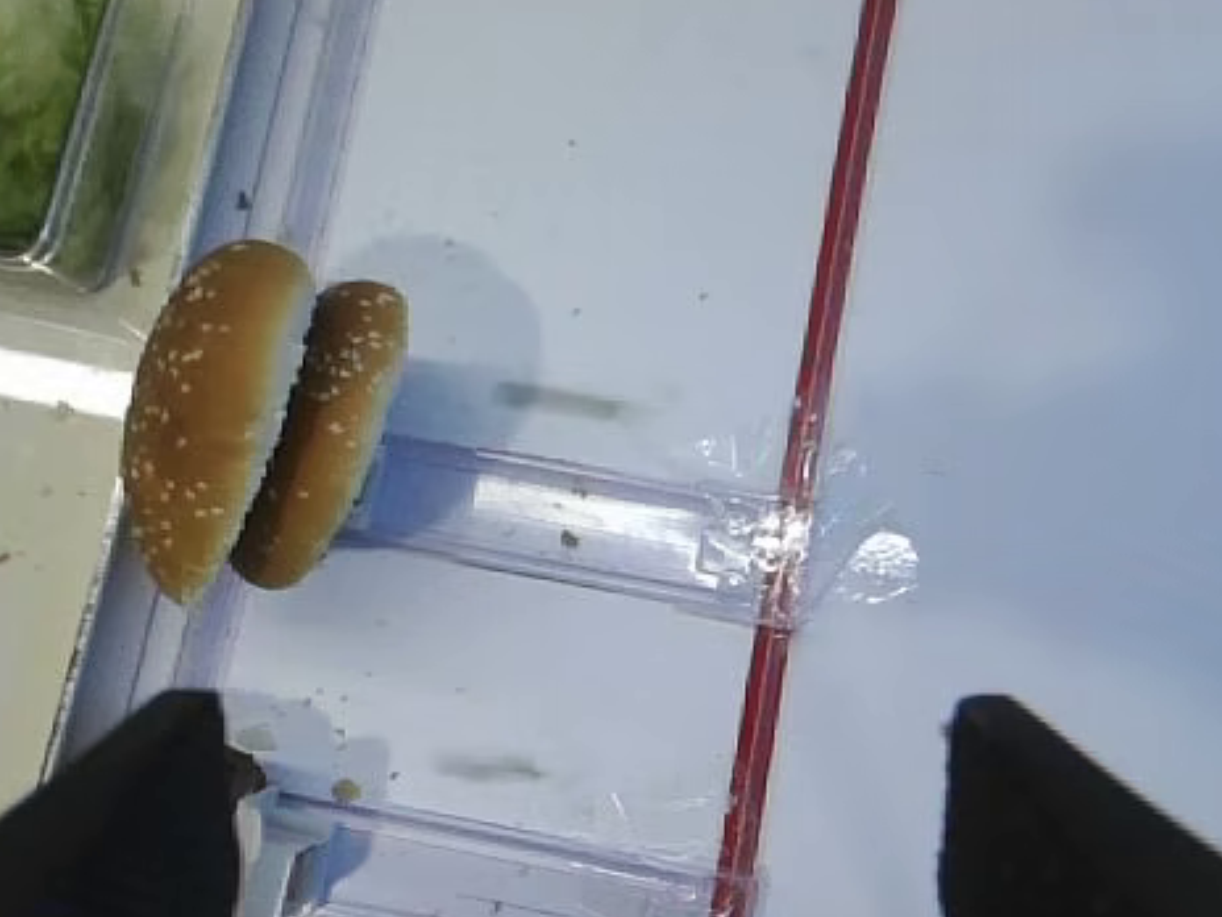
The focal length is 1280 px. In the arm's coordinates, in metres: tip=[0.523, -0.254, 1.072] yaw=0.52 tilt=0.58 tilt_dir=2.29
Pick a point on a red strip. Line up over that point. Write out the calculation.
Red strip: pixel (754, 752)
Spot straight below the gripper: (696, 718)
Error right in the picture ≈ 0.016 m
Error up in the picture ≈ -0.009 m
Picture right, in the arm's axes = (cos(yaw), sin(yaw)) = (cos(0.52), sin(0.52)) = (0.868, 0.497)
Picture up, in the arm's axes = (-sin(yaw), cos(yaw)) = (-0.497, 0.868)
Move = error right × picture right + error up × picture up = 0.016 × (0.868, 0.497) + (-0.009) × (-0.497, 0.868) = (0.018, 0.000) m
New position = tip + move = (0.523, -0.254) + (0.018, 0.000) = (0.541, -0.254) m
Distance to move = √(0.018² + 0.000²) = 0.018 m
Lined up before the move (within 0.02 m)? 0.018 < 0.02, so yes
